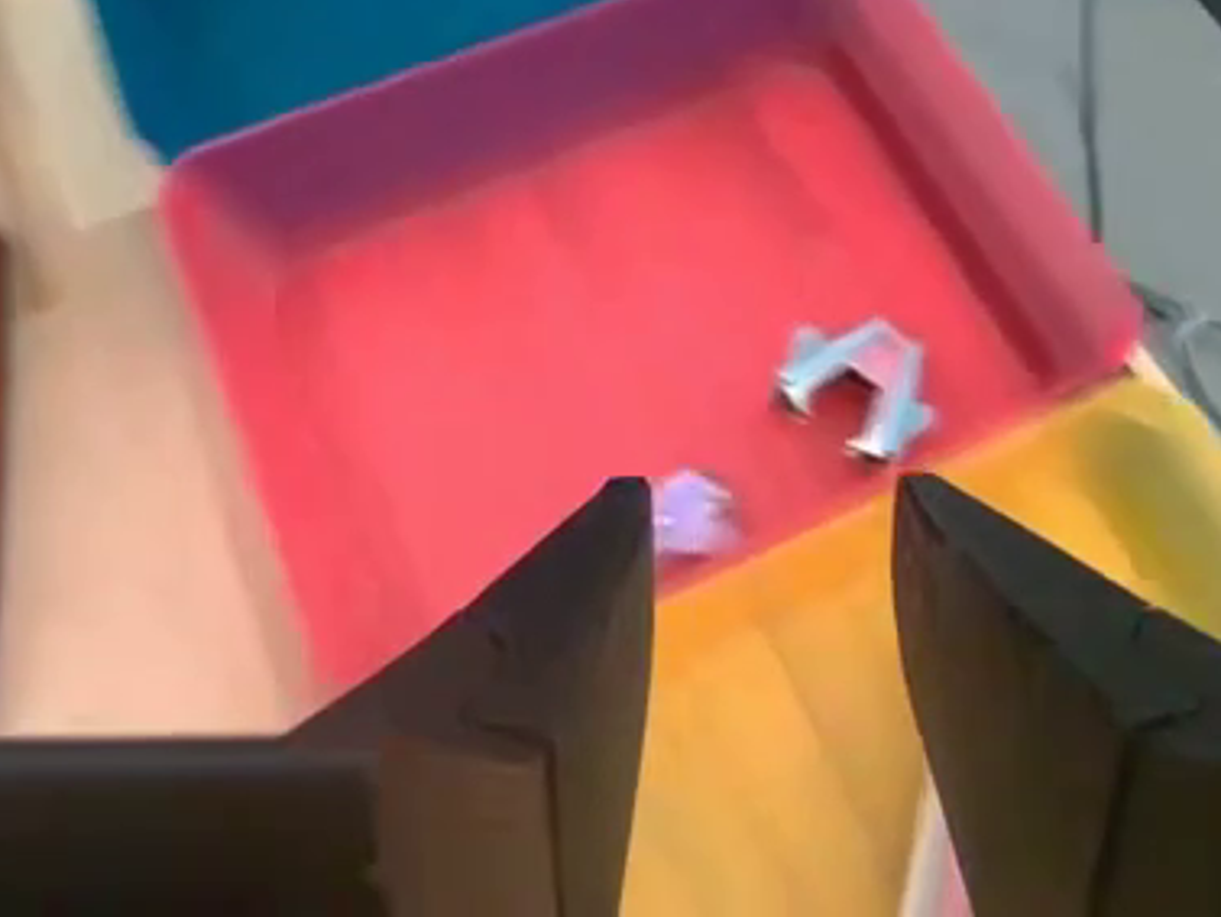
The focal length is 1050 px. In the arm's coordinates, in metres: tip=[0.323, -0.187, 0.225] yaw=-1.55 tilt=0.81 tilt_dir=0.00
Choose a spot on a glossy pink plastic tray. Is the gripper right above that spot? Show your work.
Glossy pink plastic tray: at (513, 254)
Where the gripper would land: (696, 735)
Offset right in the image ≈ -0.067 m
Offset up in the image ≈ 0.165 m
Image right, in the arm's axes = (cos(yaw), sin(yaw)) = (cos(-1.55), sin(-1.55)) = (0.021, -1.000)
Image up, in the arm's axes = (-sin(yaw), cos(yaw)) = (1.000, 0.021)
Move = offset right × image right + offset up × image up = -0.067 × (0.021, -1.000) + 0.165 × (1.000, 0.021) = (0.164, 0.070) m
Goal = tip + move = (0.323, -0.187) + (0.164, 0.070) = (0.487, -0.117) m
Length of the move = √(0.164² + 0.070²) = 0.178 m
Lined up (within 0.02 m)? 0.178 ≥ 0.02, so no
